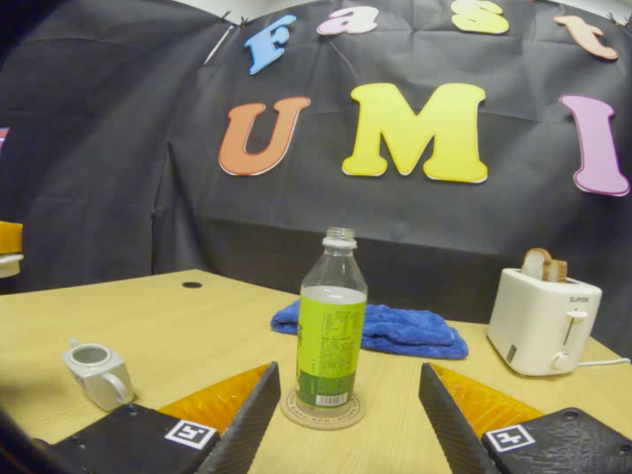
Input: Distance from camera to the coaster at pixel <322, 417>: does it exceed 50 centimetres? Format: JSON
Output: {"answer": false}
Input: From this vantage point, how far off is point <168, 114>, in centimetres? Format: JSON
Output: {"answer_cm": 100.7}
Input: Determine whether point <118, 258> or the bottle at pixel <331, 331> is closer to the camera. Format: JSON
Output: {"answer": "bottle at pixel <331, 331>"}
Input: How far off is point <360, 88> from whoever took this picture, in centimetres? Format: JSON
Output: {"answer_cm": 69.1}
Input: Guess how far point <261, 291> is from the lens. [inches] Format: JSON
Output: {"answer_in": 29.2}
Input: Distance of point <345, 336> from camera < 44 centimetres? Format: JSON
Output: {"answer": true}
